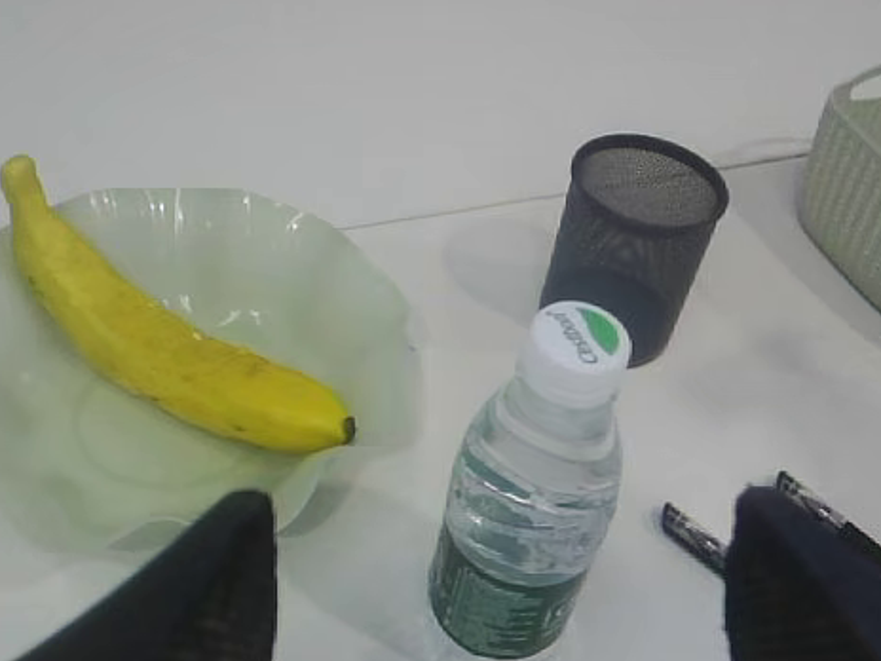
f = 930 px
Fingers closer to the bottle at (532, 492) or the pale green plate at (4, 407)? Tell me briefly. The bottle is the nearer one.
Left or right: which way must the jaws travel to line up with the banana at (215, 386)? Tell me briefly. Should be left.
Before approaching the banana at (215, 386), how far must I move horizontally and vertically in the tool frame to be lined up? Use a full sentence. Move the gripper 0.126 m to the left and 0.111 m down.
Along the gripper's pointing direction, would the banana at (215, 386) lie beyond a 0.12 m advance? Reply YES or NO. YES
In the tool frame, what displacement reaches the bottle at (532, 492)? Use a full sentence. Move 0.011 m to the right, 0.090 m down and 0.159 m forward.
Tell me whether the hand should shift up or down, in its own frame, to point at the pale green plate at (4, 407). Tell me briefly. Shift down.
